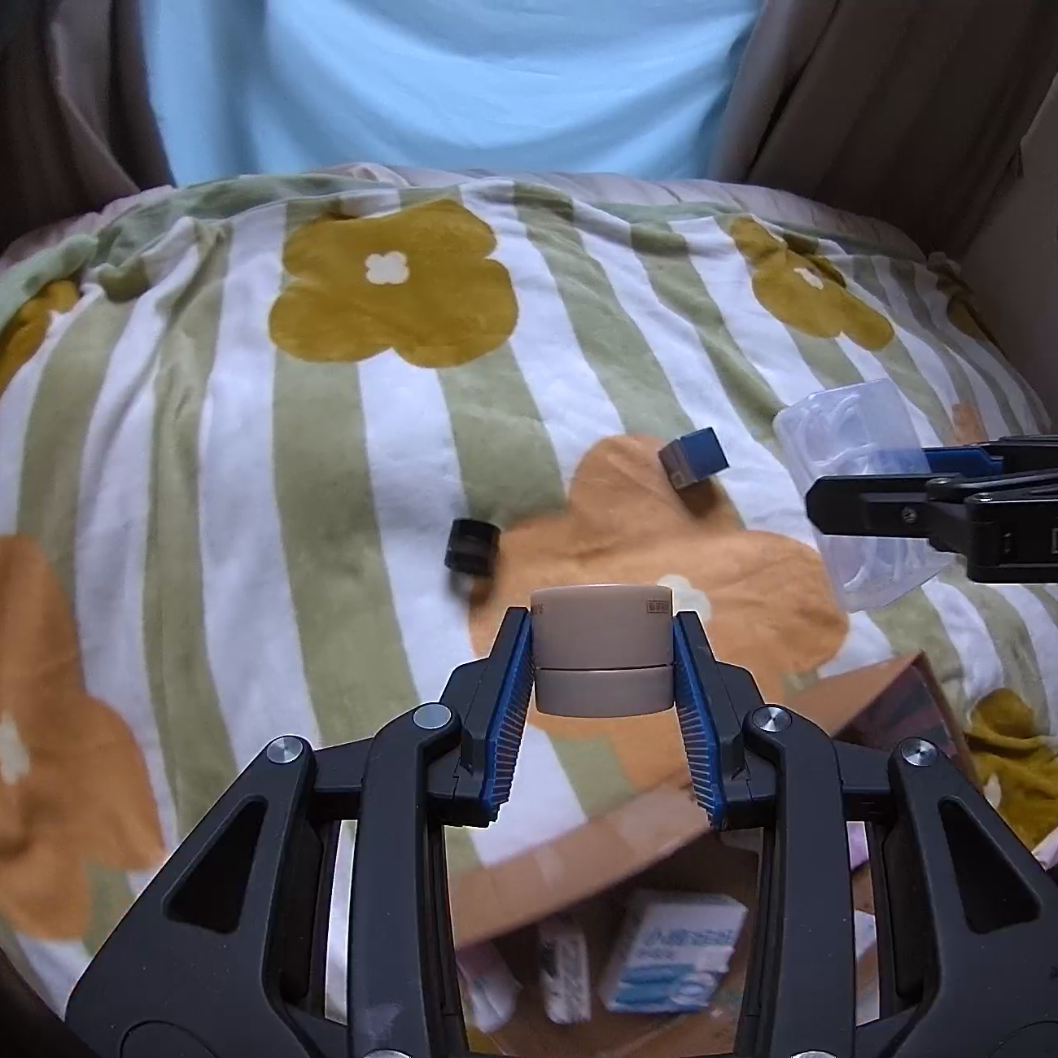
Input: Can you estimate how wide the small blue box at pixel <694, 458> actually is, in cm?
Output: 5 cm.
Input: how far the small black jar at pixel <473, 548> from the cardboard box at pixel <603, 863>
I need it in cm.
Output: 22 cm.
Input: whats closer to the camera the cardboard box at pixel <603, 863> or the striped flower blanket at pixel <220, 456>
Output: The cardboard box.
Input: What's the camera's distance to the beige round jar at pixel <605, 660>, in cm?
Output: 11 cm.
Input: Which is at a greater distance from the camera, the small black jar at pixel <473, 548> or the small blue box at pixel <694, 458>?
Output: The small blue box.
